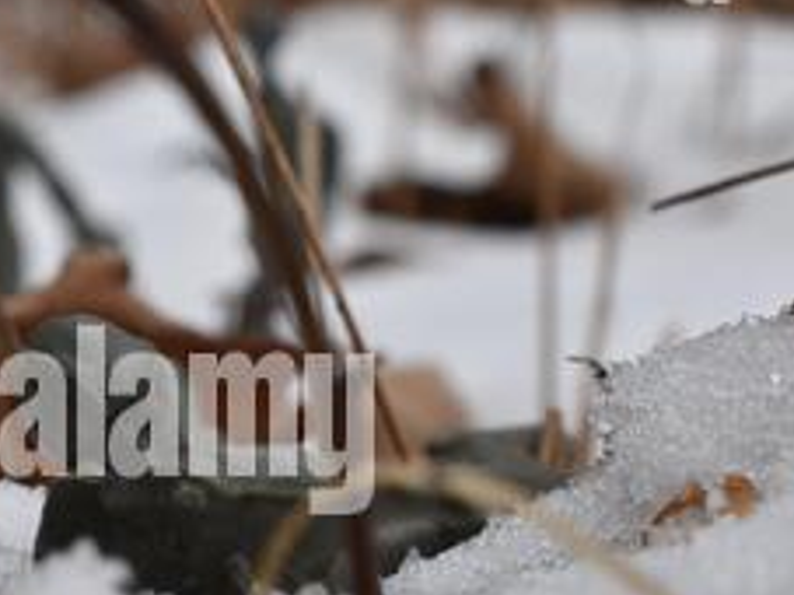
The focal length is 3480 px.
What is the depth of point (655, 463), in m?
0.294
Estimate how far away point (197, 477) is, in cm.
28.7
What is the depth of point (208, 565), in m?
0.286
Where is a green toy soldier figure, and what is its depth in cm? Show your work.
Pixel: (288, 131)
Edge pixels: (267, 330), (281, 19)
Span in pixels = sqrt((281 - 267)^2 + (330 - 19)^2) = 311 px
Actual span ≈ 5.3 cm
Distance = focal length * actual span / span in pixels = 3480 * 5.3 / 311 = 59.3 cm
